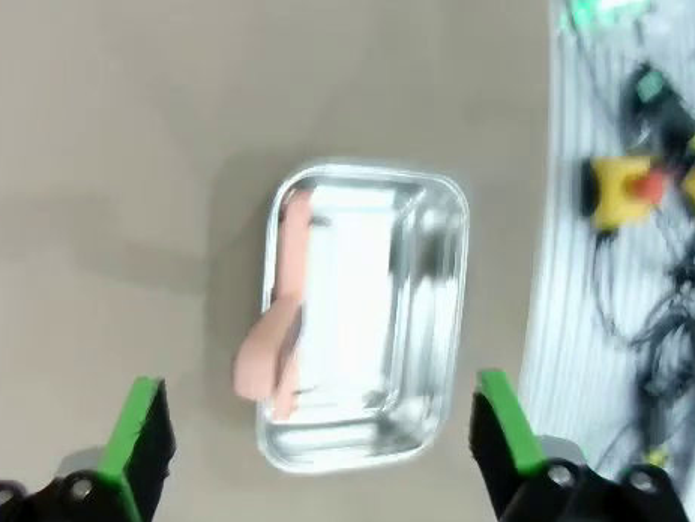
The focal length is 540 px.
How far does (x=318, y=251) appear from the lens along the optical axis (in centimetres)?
36.7

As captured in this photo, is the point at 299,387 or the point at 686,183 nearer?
the point at 299,387

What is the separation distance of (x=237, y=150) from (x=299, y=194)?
0.064 meters

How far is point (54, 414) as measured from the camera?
316mm

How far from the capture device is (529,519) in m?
0.087

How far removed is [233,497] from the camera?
0.370 m

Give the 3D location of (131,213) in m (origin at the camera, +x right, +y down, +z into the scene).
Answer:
(-0.134, -0.029, 0.319)

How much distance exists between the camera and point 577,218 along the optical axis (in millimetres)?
641

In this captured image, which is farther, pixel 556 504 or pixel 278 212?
pixel 278 212

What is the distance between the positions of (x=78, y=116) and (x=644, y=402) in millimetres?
804

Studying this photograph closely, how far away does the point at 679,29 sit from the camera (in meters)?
0.686

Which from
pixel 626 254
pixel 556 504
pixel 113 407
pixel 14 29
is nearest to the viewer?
pixel 556 504

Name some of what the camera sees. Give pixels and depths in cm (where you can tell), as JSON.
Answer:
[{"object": "pan", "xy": [404, 317], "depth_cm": 39.4}, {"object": "pinkish handle", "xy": [273, 356]}]

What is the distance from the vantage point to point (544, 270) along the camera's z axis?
63.3cm

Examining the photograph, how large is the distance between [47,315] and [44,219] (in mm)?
61

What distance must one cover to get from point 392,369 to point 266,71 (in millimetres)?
231

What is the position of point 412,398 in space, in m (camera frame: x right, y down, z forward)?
(0.047, 0.100, 0.387)

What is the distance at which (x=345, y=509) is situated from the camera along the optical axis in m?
0.407
